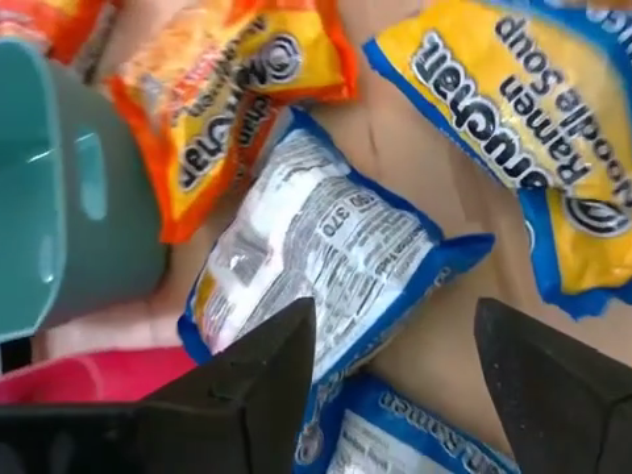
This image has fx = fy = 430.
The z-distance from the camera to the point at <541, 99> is 12.0 centimeters.
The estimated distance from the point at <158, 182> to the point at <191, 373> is 17.4 centimeters.
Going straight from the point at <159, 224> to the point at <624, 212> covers 22.6 centimeters.
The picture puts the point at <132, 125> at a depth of 25.0 centimeters.
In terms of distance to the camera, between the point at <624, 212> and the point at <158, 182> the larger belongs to the point at <158, 182>.
